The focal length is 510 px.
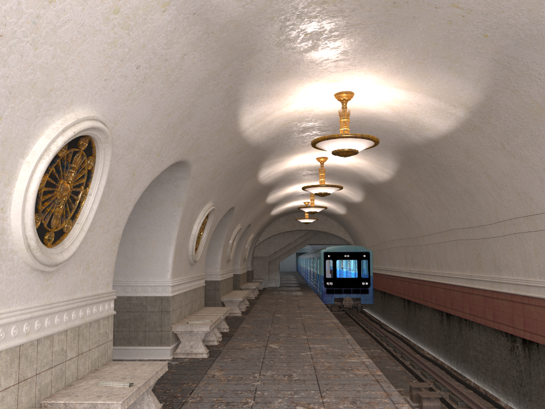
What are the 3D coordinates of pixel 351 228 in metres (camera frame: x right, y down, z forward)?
(3.76, 1.13, 24.17)

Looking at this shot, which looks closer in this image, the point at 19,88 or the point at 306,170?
the point at 19,88

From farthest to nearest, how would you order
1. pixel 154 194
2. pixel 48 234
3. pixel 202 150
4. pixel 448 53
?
1. pixel 154 194
2. pixel 202 150
3. pixel 448 53
4. pixel 48 234

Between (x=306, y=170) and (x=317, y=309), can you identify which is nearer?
(x=306, y=170)

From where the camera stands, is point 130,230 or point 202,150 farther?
point 130,230

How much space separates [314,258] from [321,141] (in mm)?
19170

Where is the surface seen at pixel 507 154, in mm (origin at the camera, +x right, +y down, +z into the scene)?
(3283, -702, 7119)

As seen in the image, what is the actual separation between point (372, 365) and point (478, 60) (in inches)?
174

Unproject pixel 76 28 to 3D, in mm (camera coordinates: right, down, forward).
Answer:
(-1175, -1056, 3072)

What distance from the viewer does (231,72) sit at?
5.49 metres

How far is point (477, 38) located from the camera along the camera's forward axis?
17.3 ft

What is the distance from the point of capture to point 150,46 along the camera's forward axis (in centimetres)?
393

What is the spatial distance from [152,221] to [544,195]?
5687 mm

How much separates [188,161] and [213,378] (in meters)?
2.89

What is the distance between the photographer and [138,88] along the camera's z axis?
168 inches

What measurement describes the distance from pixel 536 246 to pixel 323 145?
347 centimetres

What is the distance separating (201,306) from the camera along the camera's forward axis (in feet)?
35.7

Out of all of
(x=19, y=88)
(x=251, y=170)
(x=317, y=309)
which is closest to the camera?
(x=19, y=88)

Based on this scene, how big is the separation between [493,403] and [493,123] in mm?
5119

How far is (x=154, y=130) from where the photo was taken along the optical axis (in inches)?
202

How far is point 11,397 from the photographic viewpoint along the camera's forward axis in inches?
133

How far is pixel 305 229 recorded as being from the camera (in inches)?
1049

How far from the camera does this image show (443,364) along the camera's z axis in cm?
1231
